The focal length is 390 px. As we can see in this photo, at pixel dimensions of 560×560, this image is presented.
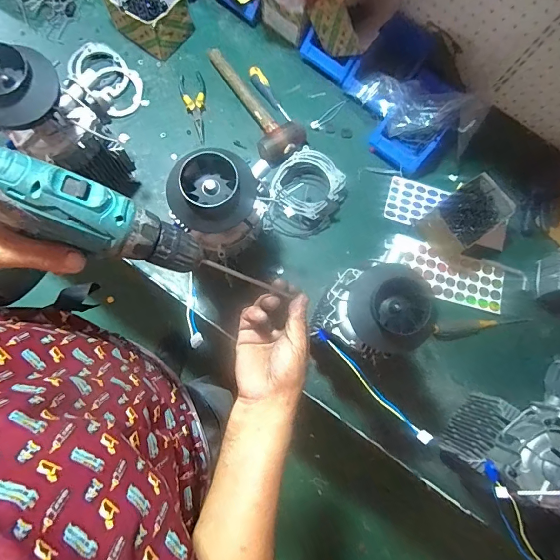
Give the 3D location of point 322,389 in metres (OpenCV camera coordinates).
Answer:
(0.082, 0.212, 0.752)

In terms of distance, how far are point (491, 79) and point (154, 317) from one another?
125.5 cm

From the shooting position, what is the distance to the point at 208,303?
77.1 centimetres

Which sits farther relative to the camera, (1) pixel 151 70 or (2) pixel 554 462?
(1) pixel 151 70

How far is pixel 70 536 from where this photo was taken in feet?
0.648

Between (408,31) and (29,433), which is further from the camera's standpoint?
(408,31)

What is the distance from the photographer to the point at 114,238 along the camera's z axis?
0.318 meters

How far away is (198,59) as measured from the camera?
85.3 cm

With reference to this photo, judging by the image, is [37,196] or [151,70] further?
[151,70]

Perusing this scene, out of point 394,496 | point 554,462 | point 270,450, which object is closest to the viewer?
point 270,450

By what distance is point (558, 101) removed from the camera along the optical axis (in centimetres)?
77.9

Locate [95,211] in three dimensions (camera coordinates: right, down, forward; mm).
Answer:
(-145, -54, 305)

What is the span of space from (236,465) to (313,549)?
1273 millimetres

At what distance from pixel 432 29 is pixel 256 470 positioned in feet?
2.939

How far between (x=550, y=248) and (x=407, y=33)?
1.752 ft

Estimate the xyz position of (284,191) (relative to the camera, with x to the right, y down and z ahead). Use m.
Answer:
(0.009, -0.174, 0.758)

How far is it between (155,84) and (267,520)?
84.8 centimetres

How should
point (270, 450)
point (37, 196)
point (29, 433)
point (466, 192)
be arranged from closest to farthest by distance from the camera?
1. point (29, 433)
2. point (37, 196)
3. point (270, 450)
4. point (466, 192)

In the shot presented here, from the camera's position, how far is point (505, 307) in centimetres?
80.6

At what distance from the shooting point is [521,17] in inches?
27.50

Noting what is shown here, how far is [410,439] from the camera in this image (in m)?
0.738

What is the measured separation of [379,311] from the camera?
1.512ft

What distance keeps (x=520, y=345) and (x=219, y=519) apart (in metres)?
0.719
